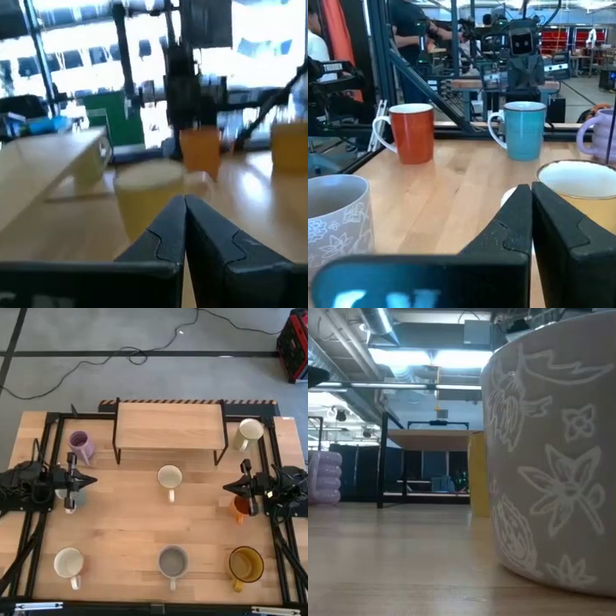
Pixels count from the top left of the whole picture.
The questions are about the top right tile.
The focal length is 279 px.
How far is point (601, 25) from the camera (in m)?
4.89
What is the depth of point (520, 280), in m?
0.04
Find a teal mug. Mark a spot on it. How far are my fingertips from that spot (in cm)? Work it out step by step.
Where the fingertips would meet: at (527, 201), depth ≈ 10.9 cm
Teal mug: at (525, 128), depth ≈ 59.3 cm
Forward = object depth - fingertip depth = 59.3 - 10.9 = 48.4 cm
Right of the fingertips ≈ 4.0 cm
Down from the fingertips ≈ -7.2 cm
Straight-line distance = √(forward² + right² + down²) = √(48.4² + 4.0² + (-7.2)²) = 49.1 cm
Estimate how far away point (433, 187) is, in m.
0.51
